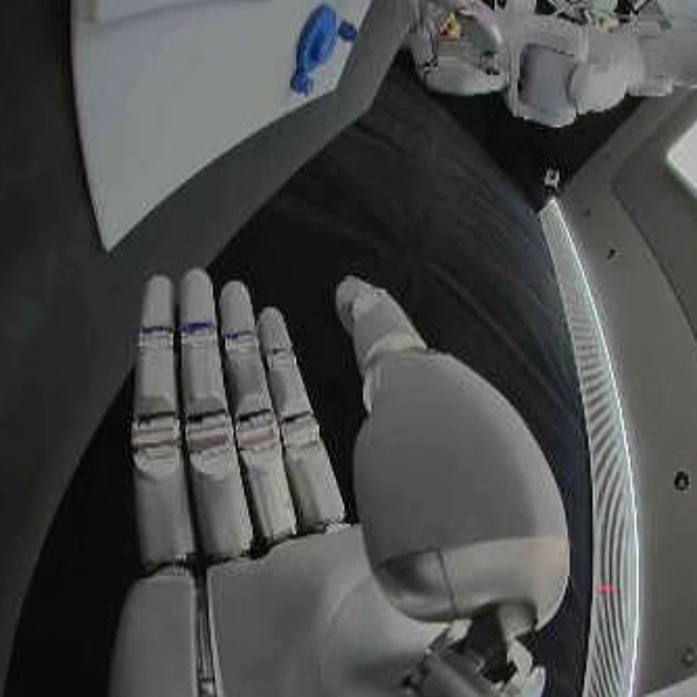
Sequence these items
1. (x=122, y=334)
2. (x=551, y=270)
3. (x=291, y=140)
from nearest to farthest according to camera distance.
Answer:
1. (x=122, y=334)
2. (x=291, y=140)
3. (x=551, y=270)

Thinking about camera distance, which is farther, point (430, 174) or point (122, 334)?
point (430, 174)

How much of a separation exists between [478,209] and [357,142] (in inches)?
33.80

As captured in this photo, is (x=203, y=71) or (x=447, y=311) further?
(x=447, y=311)

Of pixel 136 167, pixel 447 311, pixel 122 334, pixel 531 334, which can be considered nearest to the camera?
pixel 136 167

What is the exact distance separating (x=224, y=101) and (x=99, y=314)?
0.156 metres

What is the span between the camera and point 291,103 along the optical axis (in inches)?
10.68

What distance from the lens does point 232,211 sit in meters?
0.306

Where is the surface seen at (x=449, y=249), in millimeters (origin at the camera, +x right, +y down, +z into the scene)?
(466, -371, 1224)

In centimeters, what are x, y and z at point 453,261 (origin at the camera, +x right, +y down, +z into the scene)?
(47.3, -31.7, 119.4)

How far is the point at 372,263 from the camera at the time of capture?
0.953 metres

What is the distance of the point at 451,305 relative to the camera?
1.065 metres

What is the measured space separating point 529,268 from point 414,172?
970 mm

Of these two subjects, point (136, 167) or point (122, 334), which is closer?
point (136, 167)

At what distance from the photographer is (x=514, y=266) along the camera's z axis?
153.5 cm

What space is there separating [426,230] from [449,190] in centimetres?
49.2

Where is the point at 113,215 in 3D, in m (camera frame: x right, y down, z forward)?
(-0.141, -0.066, 0.128)

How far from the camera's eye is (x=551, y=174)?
2.337 meters

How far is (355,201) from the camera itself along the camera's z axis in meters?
1.048

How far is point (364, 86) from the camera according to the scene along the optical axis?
0.533 metres

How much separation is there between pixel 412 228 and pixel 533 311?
0.882m

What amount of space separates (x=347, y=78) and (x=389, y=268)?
1.996 ft

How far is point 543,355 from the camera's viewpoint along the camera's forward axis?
51.25 inches
